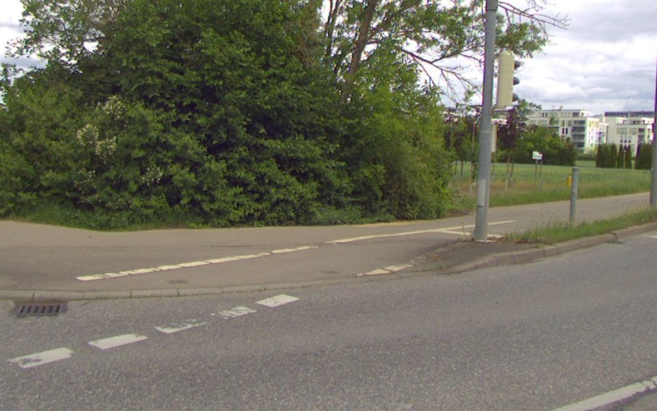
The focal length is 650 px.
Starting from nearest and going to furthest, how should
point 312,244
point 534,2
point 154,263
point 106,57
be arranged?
point 154,263
point 312,244
point 106,57
point 534,2

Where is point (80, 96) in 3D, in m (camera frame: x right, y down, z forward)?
(-5.57, -2.35, 13.91)

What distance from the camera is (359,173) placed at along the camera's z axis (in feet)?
54.0

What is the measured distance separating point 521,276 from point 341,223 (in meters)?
6.50

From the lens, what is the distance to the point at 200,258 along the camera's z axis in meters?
8.79

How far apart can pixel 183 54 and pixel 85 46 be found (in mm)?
2495

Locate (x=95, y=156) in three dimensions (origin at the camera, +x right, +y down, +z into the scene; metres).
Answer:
(-4.75, -0.93, 12.77)

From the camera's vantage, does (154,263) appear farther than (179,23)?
No

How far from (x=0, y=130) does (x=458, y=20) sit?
1446cm

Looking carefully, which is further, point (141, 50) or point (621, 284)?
point (141, 50)

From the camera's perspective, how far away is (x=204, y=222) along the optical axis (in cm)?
1354

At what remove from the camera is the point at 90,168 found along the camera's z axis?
13344mm

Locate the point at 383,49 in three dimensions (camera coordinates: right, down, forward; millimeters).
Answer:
(1610, -4486, 19777)

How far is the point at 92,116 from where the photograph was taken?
12755 mm

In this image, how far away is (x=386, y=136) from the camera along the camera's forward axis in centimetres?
1683

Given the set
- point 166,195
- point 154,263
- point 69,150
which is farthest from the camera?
point 166,195

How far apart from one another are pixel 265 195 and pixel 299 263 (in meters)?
5.56

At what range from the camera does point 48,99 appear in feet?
40.4

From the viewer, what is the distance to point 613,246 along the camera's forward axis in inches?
474

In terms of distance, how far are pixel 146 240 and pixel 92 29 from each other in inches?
302

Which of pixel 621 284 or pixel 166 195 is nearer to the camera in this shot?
pixel 621 284

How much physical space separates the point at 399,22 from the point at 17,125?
12.6 m

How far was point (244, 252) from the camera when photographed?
955cm
